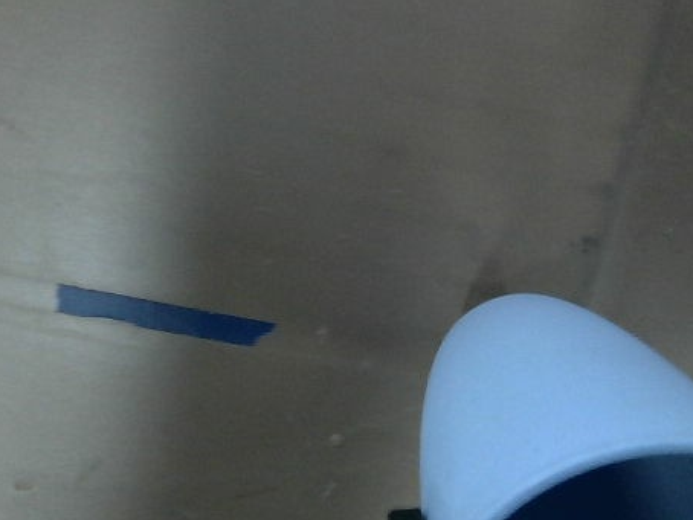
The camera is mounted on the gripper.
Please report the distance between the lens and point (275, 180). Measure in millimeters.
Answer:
237mm.
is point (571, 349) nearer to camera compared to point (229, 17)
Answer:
Yes.
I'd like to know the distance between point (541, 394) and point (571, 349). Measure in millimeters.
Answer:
25mm.
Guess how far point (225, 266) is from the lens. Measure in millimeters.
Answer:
243mm.
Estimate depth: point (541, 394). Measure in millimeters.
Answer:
152mm.
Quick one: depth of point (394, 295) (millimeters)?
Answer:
243mm.
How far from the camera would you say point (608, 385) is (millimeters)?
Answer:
153mm.
